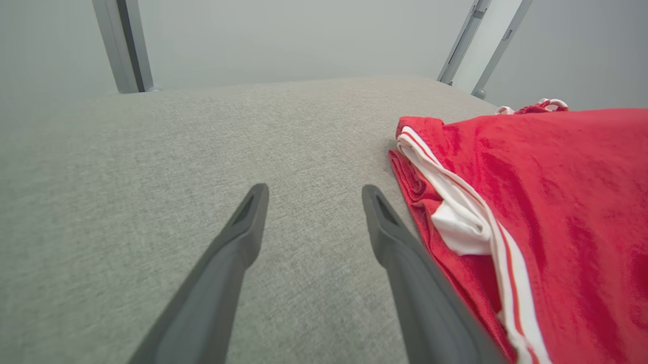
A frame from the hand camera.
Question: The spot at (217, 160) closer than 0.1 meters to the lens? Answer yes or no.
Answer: No

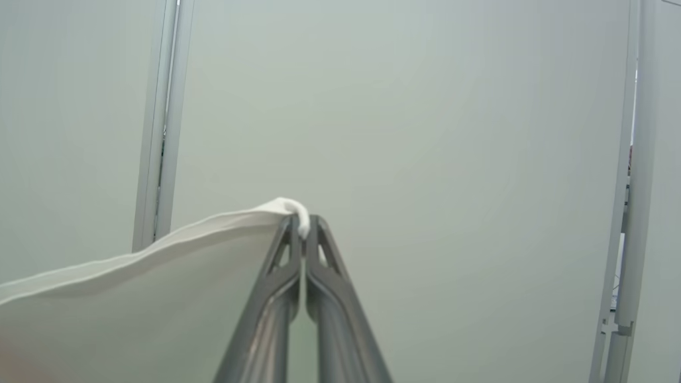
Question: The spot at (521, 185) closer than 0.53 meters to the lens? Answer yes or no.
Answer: No

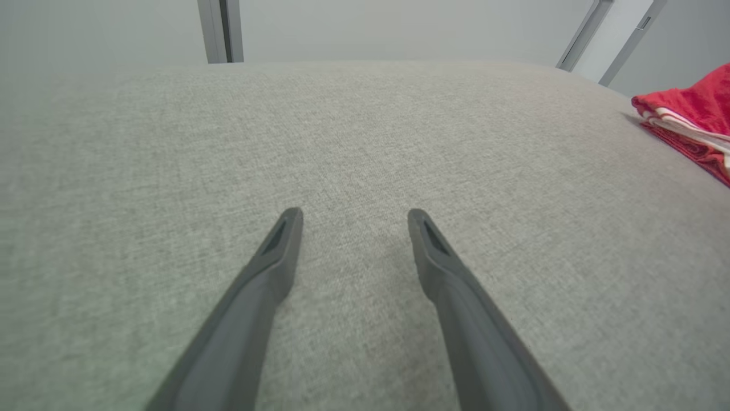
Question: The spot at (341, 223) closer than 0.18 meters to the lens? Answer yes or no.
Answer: Yes

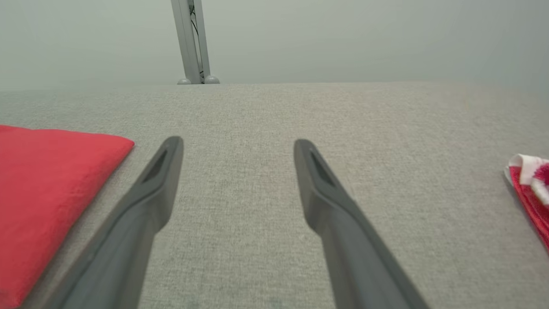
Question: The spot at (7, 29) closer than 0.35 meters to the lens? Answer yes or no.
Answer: No

